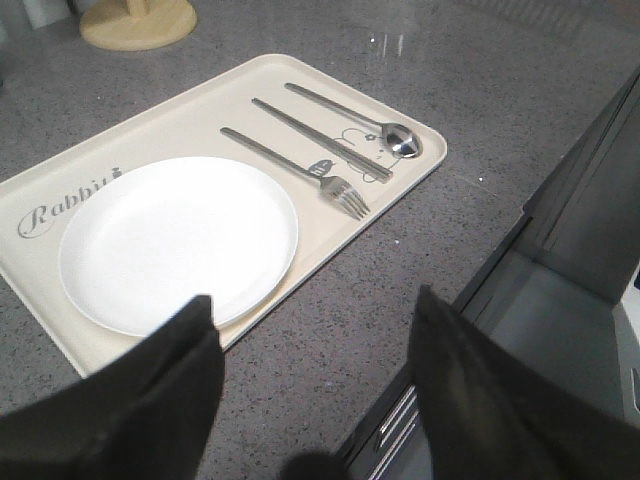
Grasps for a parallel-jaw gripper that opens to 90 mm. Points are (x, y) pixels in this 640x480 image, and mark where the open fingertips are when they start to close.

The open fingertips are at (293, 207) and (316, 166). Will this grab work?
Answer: No

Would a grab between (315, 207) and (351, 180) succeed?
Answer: Yes

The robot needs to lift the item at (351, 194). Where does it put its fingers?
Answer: [[319, 208], [352, 182]]

